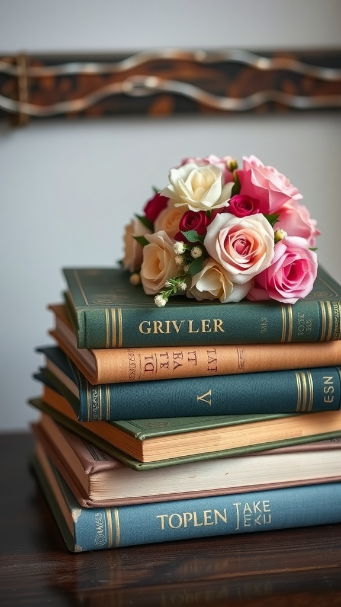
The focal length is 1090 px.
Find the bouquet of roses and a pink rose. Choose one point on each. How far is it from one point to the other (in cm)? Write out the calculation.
Bouquet of roses: at (223, 235), depth ~ 92.4 cm
Pink rose: at (287, 273), depth ~ 93.6 cm
Offset across the image ~ 6.4 cm
Depth offset = 93.6 - 92.4 = 1.2 cm
Total distance = sqrt(offset across the image**2 + depth offset**2) = sqrt(6.4**2 + 1.2**2) = 6.5 cm
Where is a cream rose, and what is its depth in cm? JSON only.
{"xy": [198, 187], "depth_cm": 97.1}
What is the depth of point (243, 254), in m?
0.926
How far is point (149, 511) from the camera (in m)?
0.921
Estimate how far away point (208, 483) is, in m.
0.938
